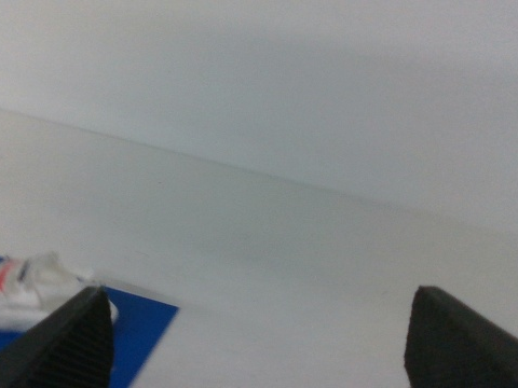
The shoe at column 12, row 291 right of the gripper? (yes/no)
No
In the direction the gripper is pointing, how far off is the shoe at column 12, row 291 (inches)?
8.0 in
